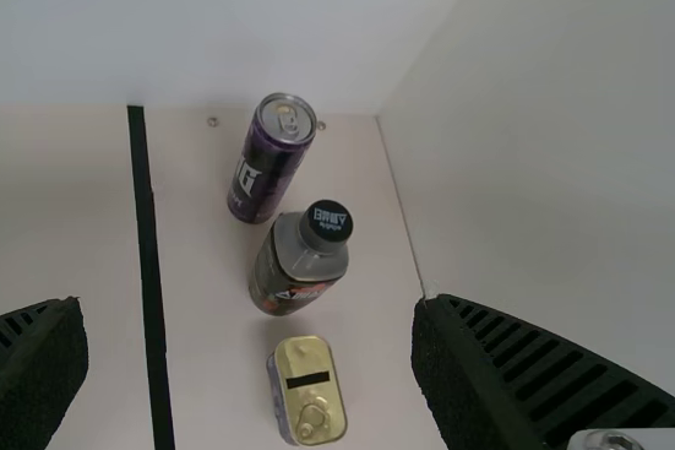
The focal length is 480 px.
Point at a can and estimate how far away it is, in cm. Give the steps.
Location: (281, 131)
Edge pixels: (244, 146), (295, 171)
Size in the image = sqrt((295 - 244)^2 + (171 - 146)^2) = 57 px
True size: about 5.1 cm
Depth = focal length * true size / size in the image = 480 * 5.1 / 57 = 42.9 cm
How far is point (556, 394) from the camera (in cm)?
7.6
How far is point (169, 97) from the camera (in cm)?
55.7
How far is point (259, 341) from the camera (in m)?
0.50
